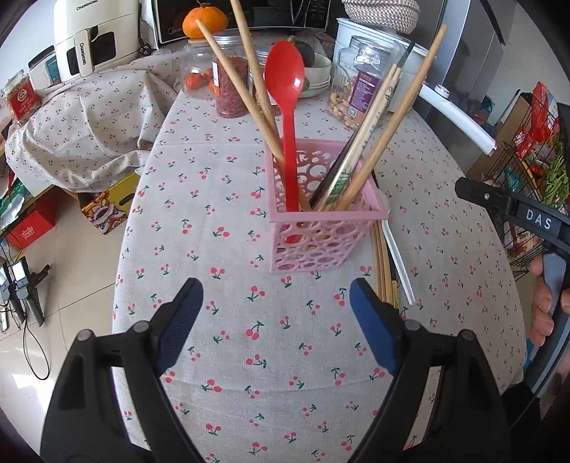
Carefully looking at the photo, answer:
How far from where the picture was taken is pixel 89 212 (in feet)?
1.42

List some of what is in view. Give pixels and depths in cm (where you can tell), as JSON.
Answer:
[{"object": "red spoon", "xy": [286, 106], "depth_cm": 12.7}, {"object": "pink perforated holder", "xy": [322, 233], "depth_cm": 14.5}, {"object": "air fryer", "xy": [94, 38]}]

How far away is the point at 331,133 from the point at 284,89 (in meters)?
0.23

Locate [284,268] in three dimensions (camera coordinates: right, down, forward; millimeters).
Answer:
(8, 40, 196)

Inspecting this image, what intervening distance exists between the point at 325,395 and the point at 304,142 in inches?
8.41

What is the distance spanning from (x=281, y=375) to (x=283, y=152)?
17.9 centimetres

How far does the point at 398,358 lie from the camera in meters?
0.06

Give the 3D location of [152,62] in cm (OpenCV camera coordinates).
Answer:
(-27.9, -36.7, 33.5)

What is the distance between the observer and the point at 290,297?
0.19 m

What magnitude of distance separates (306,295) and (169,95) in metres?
0.52

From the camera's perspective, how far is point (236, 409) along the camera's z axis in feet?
0.43

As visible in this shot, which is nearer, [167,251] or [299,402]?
[299,402]

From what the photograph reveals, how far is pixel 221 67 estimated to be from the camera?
25.1 centimetres

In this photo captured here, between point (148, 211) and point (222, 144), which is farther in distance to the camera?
point (222, 144)

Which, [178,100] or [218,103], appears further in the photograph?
[178,100]

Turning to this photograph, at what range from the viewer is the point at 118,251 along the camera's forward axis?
1.679 feet

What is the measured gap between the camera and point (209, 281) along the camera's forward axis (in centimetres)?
19.5

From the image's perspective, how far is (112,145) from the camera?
41.2 cm
